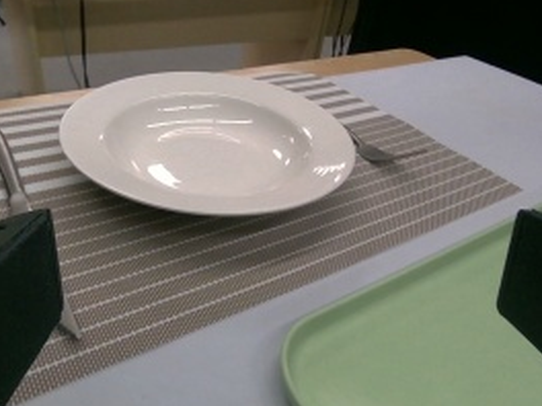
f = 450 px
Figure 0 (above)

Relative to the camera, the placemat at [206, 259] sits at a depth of 26.7 centimeters.
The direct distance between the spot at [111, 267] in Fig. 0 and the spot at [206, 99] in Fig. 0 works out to 19.8 centimeters.
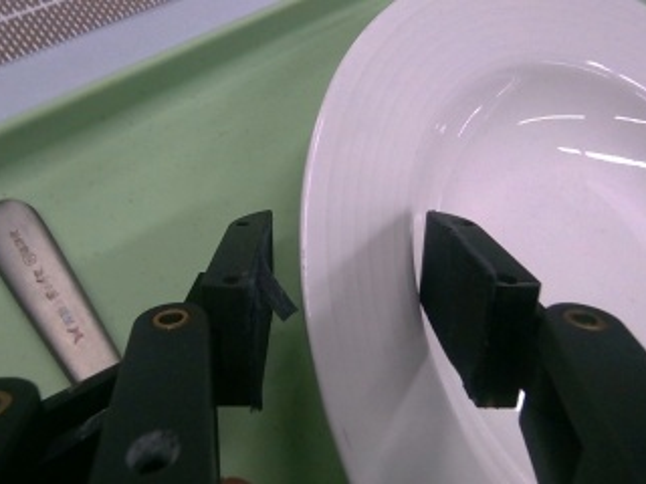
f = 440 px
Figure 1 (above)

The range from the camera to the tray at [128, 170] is 11.4 centimeters.
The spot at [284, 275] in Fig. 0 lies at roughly 26.6 centimeters from the camera.
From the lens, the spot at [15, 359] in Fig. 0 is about 6.9 centimeters away.
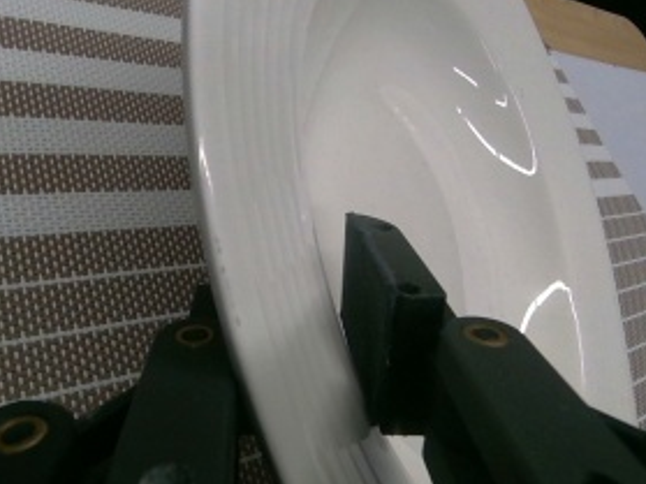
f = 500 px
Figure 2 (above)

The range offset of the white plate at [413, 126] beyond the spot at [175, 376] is 11.3 centimeters.
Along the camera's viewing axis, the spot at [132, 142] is 13.8 centimeters out.
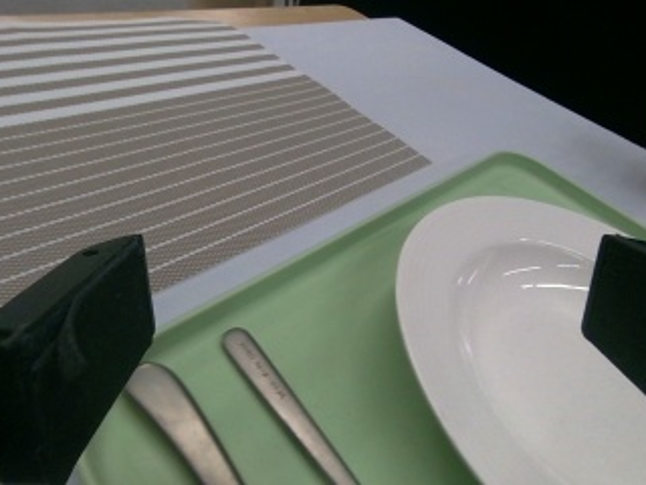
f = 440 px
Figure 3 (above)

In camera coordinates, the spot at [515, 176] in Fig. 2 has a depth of 19.8 centimeters.
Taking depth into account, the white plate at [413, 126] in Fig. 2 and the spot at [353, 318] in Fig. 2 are 10.5 centimeters apart.
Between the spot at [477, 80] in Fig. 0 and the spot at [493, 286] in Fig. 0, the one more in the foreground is the spot at [493, 286] in Fig. 0.
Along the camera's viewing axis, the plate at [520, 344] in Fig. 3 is 23.1 centimeters out.
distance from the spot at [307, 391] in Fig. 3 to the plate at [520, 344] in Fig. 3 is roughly 12.1 centimeters
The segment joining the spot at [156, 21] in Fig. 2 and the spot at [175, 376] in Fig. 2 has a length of 13.9 centimeters.
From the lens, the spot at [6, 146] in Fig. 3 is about 24.2 centimeters away.
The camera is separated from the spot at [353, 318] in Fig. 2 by 9.1 centimeters.
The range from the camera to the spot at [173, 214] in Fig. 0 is 29.7 centimeters.
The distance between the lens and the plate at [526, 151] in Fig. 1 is 15.4 centimeters.
